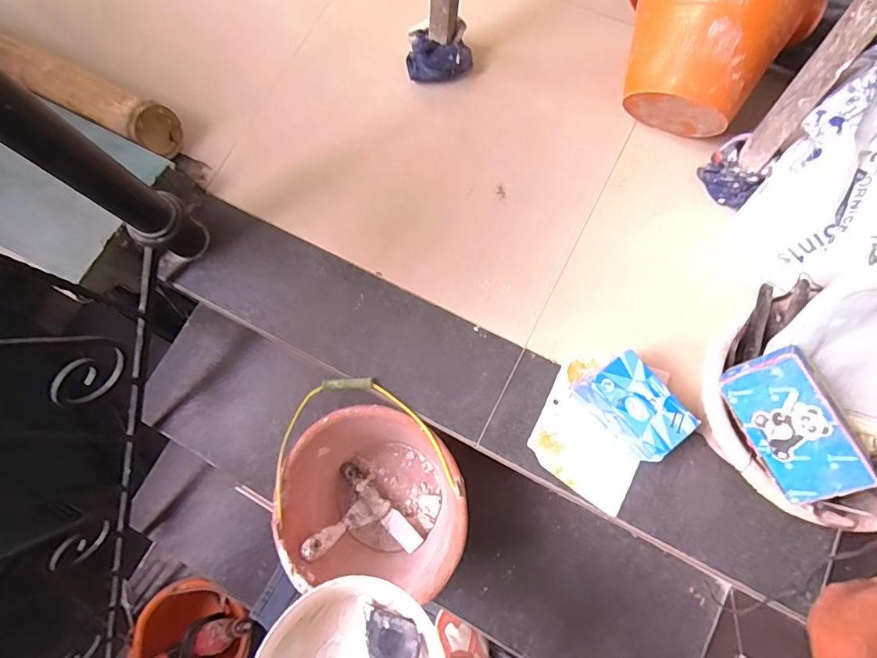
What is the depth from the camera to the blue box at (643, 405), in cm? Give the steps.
Opposite edges: (598, 369), (674, 449)
Real span parallel to the image plane ≈ 15.0 cm
Span in the image = √((674 - 598)² + (449 - 369)²) = 110 px
Focal length ≈ 480 px
Distance from the camera = focal length × real span / span in the image = 480 × 15.0 / 110 = 65.5 cm
